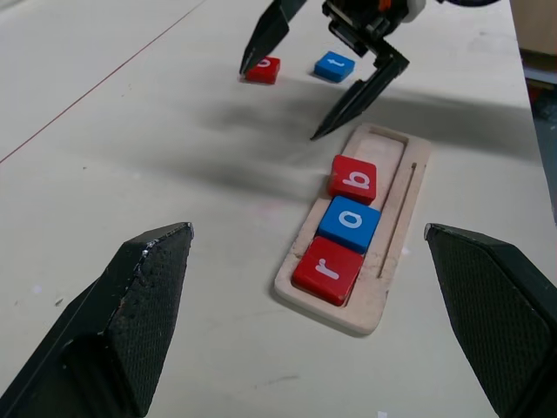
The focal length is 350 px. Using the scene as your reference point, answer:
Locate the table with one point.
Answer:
(130,130)

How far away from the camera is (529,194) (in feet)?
0.848

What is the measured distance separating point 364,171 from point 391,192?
0.079 ft

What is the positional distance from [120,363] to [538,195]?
30.0 centimetres

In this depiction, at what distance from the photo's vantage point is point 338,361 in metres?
0.174

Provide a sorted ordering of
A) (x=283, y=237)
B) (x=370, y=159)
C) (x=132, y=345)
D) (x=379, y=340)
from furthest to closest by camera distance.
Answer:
(x=370, y=159) → (x=283, y=237) → (x=379, y=340) → (x=132, y=345)

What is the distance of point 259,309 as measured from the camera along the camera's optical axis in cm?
19.0

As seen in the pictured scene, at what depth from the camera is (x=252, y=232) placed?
222mm

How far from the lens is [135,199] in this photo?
237 mm

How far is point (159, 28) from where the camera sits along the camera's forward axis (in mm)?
408

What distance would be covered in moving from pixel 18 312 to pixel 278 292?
0.469 feet

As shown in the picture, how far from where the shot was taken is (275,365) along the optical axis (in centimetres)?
17.2

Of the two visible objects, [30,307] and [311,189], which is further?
[311,189]

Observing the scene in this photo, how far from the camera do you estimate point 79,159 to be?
0.262 metres

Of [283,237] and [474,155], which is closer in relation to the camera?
[283,237]

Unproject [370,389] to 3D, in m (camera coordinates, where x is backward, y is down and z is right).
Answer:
(-0.166, 0.088, 0.043)

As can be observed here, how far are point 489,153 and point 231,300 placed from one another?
0.795 ft

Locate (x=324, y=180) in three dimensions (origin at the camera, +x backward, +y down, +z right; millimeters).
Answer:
(-254, -21, 32)
